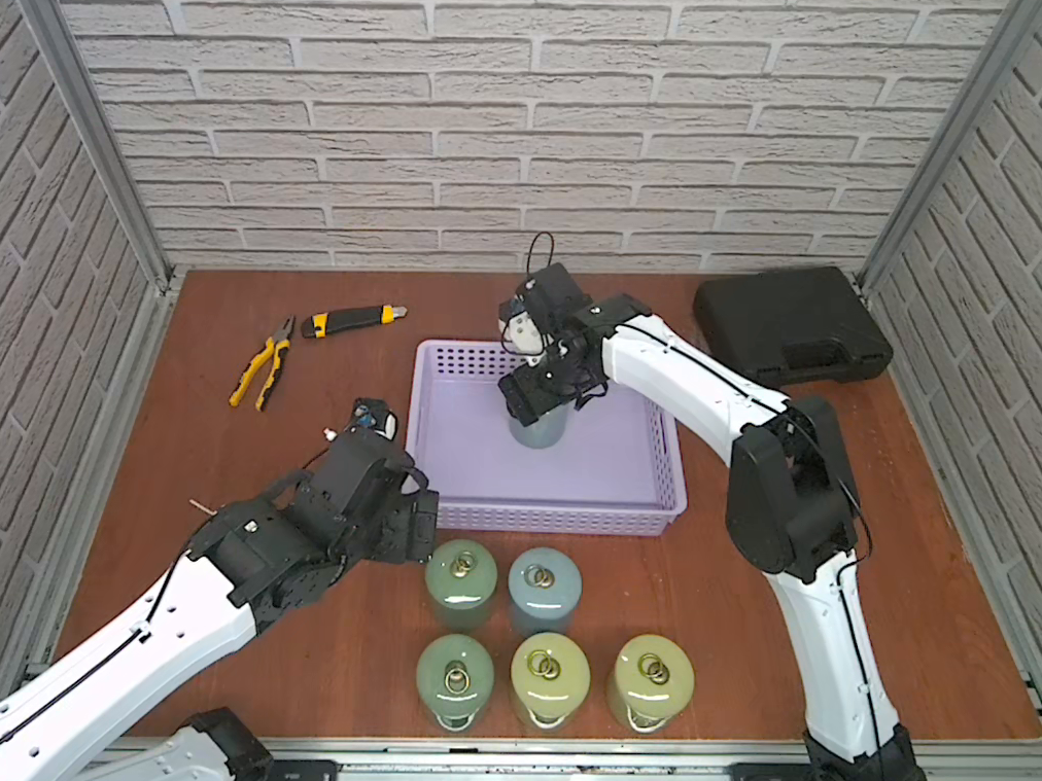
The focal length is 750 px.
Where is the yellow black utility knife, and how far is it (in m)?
(313, 326), 1.138 m
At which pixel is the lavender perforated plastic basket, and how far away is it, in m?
(621, 463), 1.006 m
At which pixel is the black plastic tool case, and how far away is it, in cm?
(807, 324), 110.0 cm
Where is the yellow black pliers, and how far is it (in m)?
(272, 350), 1.104 m
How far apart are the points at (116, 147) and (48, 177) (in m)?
0.137
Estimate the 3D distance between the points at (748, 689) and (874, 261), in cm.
73.6
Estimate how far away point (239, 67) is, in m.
0.985
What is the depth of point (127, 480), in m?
0.997
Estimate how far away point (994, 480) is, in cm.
97.9
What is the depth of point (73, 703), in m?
0.437
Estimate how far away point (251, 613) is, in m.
0.500
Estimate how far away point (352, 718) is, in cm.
81.0
